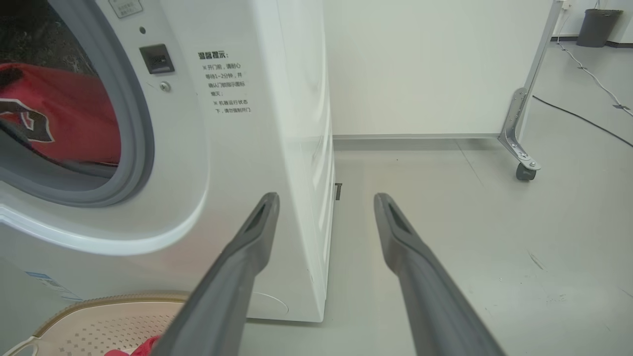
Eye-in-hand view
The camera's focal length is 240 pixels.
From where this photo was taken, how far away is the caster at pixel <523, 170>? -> ~69.2 cm.
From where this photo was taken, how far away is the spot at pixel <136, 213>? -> ~30.6 cm.
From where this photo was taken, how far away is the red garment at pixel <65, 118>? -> ~25.7 cm.
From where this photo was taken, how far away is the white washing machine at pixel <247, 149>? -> ~20.7 cm.
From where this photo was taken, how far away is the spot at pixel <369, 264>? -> ~54.7 cm.
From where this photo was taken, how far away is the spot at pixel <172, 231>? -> ~30.8 cm.
